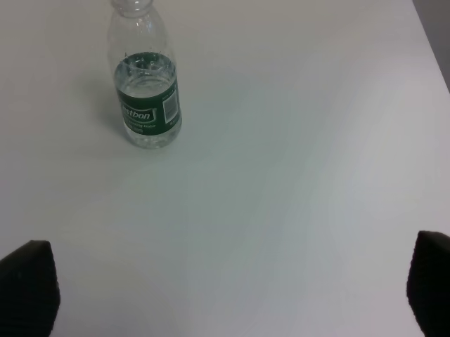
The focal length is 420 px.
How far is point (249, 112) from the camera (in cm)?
46.5
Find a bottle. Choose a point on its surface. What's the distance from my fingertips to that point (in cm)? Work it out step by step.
Where the fingertips would meet: at (239, 279), depth: about 12.0 cm
Bottle: at (141, 59), depth: about 35.8 cm
Forward = object depth - fingertip depth = 35.8 - 12.0 = 23.8 cm
Right of the fingertips: about -7.3 cm
Down from the fingertips: about -12.5 cm
Straight-line distance = sqrt(forward^2 + right^2 + down^2) = sqrt(23.8^2 + (-7.3)^2 + (-12.5)^2) = 27.9 cm
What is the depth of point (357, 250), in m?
0.371
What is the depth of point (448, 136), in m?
0.454
